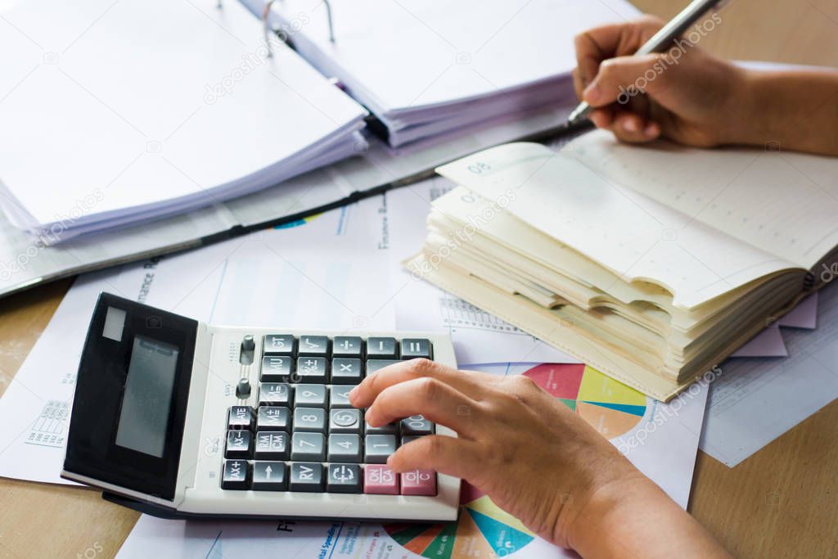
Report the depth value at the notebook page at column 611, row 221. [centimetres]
64.4 cm

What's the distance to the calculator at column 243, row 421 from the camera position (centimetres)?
55.3 cm

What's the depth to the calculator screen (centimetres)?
54.9 cm

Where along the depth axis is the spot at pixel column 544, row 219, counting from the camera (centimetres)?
63.6 cm

